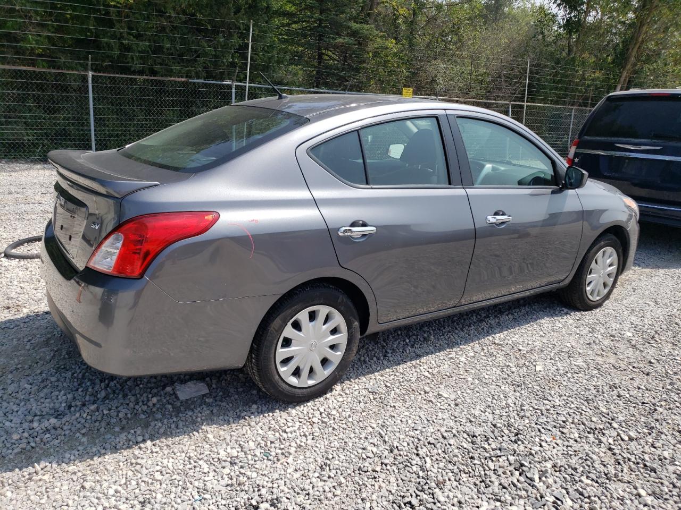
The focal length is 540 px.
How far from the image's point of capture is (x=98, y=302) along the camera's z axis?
8.15ft

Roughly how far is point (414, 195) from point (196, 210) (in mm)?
1400

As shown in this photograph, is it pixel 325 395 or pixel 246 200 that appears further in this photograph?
pixel 325 395

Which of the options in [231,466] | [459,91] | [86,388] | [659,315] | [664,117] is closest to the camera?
[231,466]

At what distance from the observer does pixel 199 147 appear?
3.08 meters

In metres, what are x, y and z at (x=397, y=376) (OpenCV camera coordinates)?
(0.37, 0.79, 3.50)

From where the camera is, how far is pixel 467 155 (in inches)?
145

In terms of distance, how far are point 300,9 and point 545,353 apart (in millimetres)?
14527

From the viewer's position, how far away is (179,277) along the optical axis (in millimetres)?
2502

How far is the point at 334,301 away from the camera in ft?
9.99

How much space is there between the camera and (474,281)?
3.74 metres

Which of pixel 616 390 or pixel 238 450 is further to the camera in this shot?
pixel 616 390

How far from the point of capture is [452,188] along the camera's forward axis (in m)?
3.57

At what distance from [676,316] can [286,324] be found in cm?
368

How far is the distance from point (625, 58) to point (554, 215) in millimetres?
20625

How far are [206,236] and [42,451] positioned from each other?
131 cm

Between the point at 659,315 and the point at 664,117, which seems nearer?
the point at 659,315

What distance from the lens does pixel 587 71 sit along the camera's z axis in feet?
65.5

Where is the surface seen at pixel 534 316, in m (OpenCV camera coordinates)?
(1.64, 0.52, 4.60)

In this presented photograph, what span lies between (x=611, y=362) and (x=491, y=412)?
4.07ft

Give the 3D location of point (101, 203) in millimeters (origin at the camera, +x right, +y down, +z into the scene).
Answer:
(-1141, -245, 2594)

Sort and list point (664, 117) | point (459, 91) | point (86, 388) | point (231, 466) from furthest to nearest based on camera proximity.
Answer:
point (459, 91) → point (664, 117) → point (86, 388) → point (231, 466)

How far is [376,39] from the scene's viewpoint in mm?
15773
